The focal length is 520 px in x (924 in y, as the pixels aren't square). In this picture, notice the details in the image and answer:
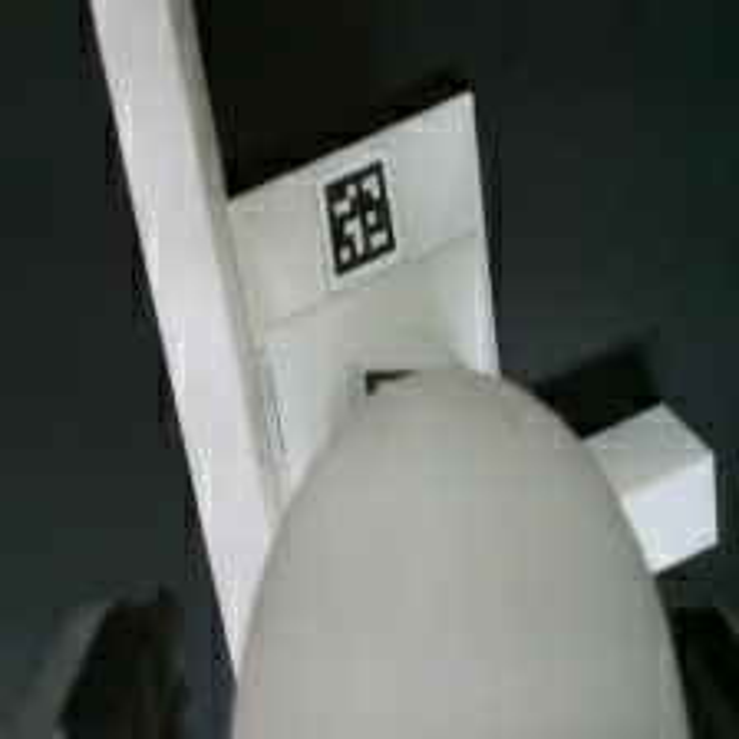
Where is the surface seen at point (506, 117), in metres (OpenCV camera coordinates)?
(0.047, -0.049, 0.185)

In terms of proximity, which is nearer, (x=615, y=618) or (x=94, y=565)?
(x=615, y=618)

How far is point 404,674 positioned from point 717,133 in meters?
0.19

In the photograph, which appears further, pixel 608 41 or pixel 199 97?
pixel 608 41

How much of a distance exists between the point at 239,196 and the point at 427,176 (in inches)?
2.51

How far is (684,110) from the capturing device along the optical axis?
190mm

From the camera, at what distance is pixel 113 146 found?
0.18 meters

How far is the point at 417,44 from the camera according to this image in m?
0.18

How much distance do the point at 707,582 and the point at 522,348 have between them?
0.10m

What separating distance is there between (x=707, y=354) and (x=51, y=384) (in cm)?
24.8

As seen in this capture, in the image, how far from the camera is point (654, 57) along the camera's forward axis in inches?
7.34

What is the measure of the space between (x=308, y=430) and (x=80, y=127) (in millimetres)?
107

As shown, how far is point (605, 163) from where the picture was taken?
191 millimetres

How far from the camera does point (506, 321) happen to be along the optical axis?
0.647 ft

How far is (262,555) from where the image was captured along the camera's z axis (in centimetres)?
17.1

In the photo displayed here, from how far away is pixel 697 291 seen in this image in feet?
0.66

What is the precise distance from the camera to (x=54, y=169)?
6.92 inches

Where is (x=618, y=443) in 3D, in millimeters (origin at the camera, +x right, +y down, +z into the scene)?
(93, 17, 199)

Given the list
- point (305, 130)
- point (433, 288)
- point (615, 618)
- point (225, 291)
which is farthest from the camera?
point (305, 130)

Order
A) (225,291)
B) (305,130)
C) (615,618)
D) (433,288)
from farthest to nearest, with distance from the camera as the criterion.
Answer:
(305,130) → (225,291) → (433,288) → (615,618)

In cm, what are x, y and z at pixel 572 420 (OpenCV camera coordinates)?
(7.8, 1.3, 20.6)

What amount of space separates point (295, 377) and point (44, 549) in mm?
130

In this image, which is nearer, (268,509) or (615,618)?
(615,618)
